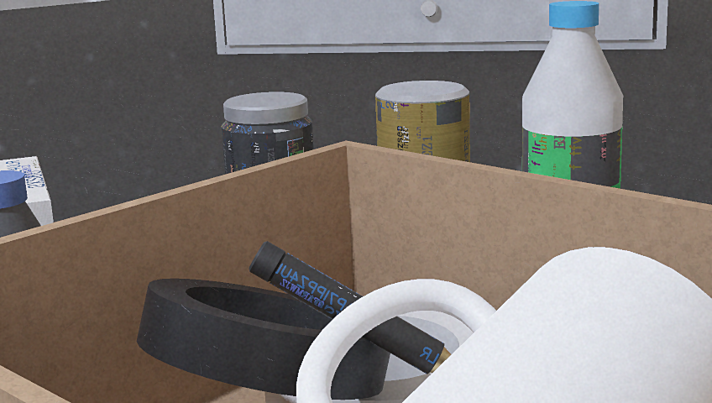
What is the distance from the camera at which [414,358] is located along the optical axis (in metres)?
0.420

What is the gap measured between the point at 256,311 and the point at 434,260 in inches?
5.12

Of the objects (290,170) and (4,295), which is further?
(290,170)

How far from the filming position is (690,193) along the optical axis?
906 mm

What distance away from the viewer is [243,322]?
0.403 m

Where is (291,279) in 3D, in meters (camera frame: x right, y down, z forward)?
(-0.025, 0.031, 0.418)

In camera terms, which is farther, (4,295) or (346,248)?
(346,248)

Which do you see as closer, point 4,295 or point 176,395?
point 4,295

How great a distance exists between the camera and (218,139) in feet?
3.870

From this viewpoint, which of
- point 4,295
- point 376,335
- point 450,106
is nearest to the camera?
point 376,335

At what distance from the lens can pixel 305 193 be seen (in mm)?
592

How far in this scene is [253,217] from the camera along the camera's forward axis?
567 millimetres

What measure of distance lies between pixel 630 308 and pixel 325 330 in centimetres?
8.9

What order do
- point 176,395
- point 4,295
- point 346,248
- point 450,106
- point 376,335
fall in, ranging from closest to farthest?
1. point 376,335
2. point 4,295
3. point 176,395
4. point 346,248
5. point 450,106

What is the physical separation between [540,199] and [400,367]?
0.114m

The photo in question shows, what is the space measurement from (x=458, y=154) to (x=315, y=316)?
1.167 ft

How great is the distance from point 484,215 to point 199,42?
4.927 feet

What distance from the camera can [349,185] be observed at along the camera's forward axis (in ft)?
2.023

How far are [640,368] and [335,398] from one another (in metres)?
0.168

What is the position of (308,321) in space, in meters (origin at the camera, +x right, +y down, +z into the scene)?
(-0.022, 0.056, 0.490)

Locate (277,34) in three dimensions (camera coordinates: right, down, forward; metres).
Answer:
(-0.133, -0.281, 1.777)

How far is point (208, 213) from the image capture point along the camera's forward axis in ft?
1.781

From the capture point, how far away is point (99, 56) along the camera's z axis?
1.849 m
